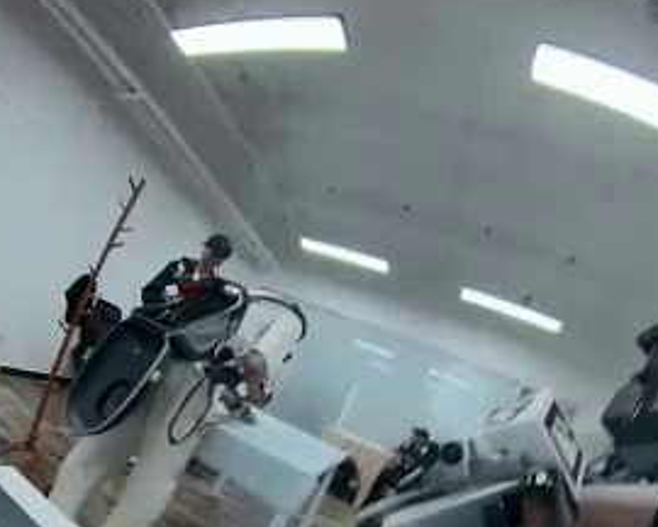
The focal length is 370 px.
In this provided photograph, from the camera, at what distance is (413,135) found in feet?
11.158

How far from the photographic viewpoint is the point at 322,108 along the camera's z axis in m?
3.560

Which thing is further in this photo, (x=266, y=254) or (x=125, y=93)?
(x=266, y=254)

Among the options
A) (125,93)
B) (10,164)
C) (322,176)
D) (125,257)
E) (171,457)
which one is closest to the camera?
(171,457)

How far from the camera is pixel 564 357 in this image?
14.248 feet

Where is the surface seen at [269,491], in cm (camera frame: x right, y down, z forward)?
(-21.1, 83.2, 115.9)

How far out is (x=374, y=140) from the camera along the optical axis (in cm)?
367.5

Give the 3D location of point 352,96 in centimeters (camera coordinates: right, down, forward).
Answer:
(21.6, -147.3, 329.6)

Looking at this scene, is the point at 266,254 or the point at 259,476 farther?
the point at 266,254

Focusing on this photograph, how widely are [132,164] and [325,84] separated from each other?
6.458ft

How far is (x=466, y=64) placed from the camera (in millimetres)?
2573

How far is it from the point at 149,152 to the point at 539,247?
4.151m

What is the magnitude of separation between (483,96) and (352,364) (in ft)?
11.705

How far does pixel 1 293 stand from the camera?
2.345 m

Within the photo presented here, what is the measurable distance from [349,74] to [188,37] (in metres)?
1.367

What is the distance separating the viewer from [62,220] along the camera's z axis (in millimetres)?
2827

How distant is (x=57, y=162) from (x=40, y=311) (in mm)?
1313

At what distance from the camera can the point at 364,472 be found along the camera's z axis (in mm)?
3513

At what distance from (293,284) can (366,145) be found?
2708 mm

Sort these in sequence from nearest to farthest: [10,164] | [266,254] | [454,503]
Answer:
[454,503]
[10,164]
[266,254]

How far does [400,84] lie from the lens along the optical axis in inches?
117.40

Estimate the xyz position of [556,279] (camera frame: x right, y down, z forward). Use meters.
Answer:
(2.642, 0.066, 4.061)

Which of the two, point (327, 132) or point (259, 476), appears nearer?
point (259, 476)
